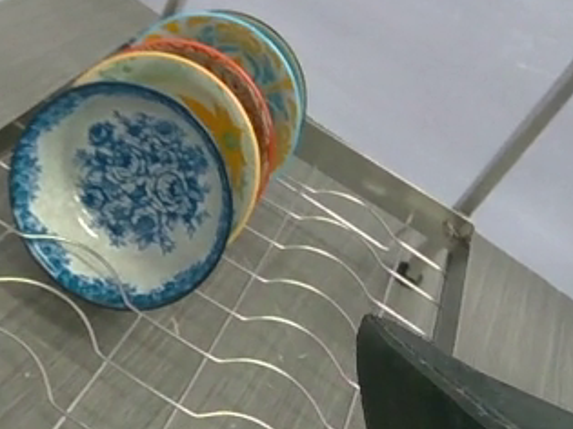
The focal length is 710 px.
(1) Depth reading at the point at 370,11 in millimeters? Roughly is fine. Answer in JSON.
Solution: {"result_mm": 711}
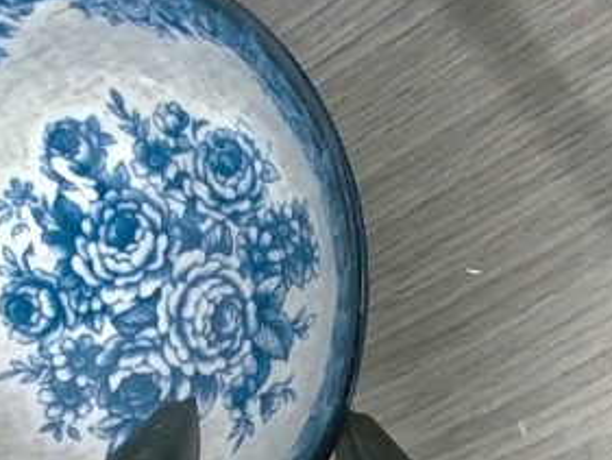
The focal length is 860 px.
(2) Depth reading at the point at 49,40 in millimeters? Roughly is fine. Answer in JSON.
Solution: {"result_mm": 158}
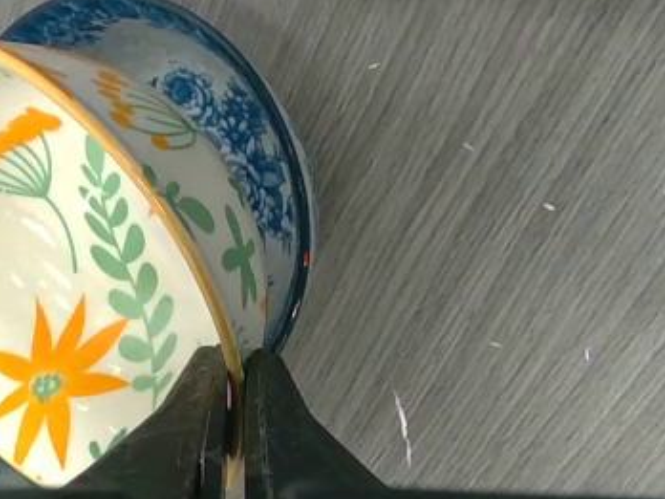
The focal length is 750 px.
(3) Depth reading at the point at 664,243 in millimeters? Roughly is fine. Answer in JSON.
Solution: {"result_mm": 204}
